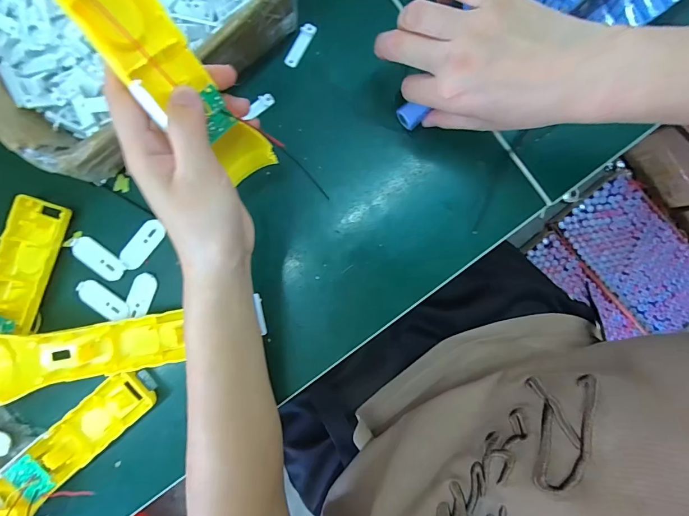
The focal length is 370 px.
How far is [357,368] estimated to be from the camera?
1.409 ft

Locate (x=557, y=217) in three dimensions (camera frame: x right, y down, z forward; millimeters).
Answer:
(565, -108, 993)

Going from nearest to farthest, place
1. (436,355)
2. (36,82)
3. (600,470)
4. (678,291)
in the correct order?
1. (600,470)
2. (36,82)
3. (436,355)
4. (678,291)

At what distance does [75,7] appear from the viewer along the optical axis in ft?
0.588

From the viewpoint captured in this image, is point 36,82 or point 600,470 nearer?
point 600,470

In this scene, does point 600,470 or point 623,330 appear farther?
point 623,330

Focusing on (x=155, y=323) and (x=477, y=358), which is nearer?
(x=155, y=323)

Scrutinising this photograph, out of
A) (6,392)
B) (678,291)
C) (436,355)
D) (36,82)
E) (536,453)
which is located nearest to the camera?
(536,453)

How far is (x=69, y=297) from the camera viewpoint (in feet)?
1.085

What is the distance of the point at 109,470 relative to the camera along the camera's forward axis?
0.337m

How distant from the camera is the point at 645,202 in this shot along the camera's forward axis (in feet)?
3.100

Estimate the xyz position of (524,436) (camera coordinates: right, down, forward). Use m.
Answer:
(0.117, 0.116, 0.242)

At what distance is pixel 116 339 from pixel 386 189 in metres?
0.257

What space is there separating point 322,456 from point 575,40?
16.72 inches

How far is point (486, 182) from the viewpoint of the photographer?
0.303 m

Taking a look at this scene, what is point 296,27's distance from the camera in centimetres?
30.7

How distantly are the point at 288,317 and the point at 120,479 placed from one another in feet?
0.703

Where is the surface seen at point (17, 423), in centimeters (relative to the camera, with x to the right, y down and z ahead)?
(-29.6, 15.0, 33.9)

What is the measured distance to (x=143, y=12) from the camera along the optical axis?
20.1 cm

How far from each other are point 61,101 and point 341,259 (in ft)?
0.771

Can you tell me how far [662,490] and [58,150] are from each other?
401 mm

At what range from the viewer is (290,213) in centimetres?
32.3

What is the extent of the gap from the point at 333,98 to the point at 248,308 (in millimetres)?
186
